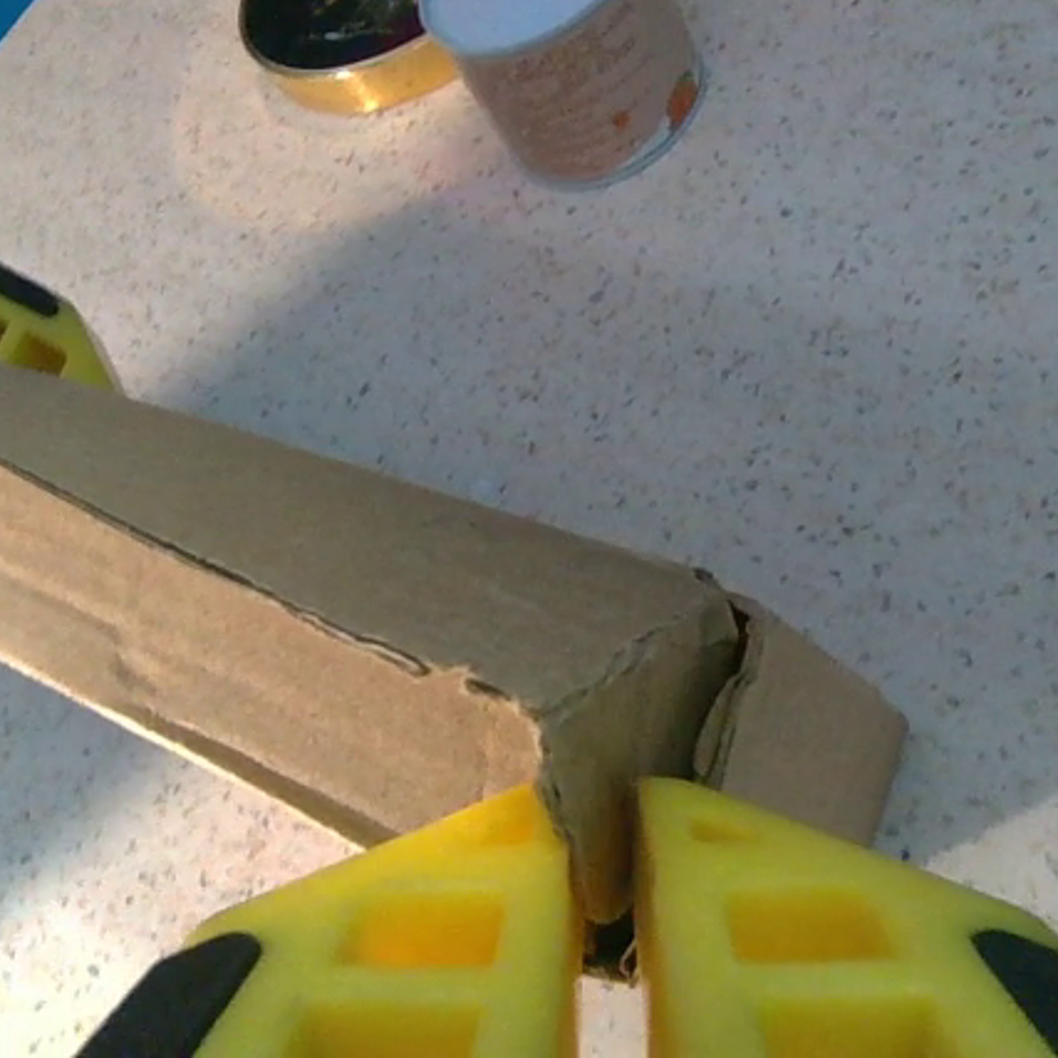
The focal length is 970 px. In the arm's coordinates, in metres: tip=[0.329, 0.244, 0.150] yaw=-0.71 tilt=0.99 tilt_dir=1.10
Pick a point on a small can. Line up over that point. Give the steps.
Small can: pixel (563, 28)
Going straight down, the gripper lands at: (610, 833)
Gap right in the picture ≈ -0.039 m
Gap up in the picture ≈ 0.228 m
Picture right, in the arm's axes = (cos(yaw), sin(yaw)) = (cos(-0.71), sin(-0.71)) = (0.758, -0.652)
Picture up, in the arm's axes = (-sin(yaw), cos(yaw)) = (0.652, 0.758)
Move = gap right × picture right + gap up × picture up = -0.039 × (0.758, -0.652) + 0.228 × (0.652, 0.758) = (0.119, 0.198) m
Goal = tip + move = (0.329, 0.244) + (0.119, 0.198) = (0.448, 0.442) m
Length of the move = √(0.119² + 0.198²) = 0.231 m
Lined up before moving (within 0.02 m)? 0.231 ≥ 0.02, so no
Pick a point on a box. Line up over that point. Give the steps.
Box: pixel (244, 566)
Going straight down, the gripper lands at: (610, 833)
Gap right in the picture ≈ -0.038 m
Gap up in the picture ≈ 0.029 m
Picture right, in the arm's axes = (cos(yaw), sin(yaw)) = (cos(-0.71), sin(-0.71)) = (0.758, -0.652)
Picture up, in the arm's axes = (-sin(yaw), cos(yaw)) = (0.652, 0.758)
Move = gap right × picture right + gap up × picture up = -0.038 × (0.758, -0.652) + 0.029 × (0.652, 0.758) = (-0.010, 0.047) m
Goal = tip + move = (0.329, 0.244) + (-0.010, 0.047) = (0.319, 0.291) m
Length of the move = √((-0.010)² + 0.047²) = 0.048 m
Lined up before moving (within 0.02 m)? 0.048 ≥ 0.02, so no
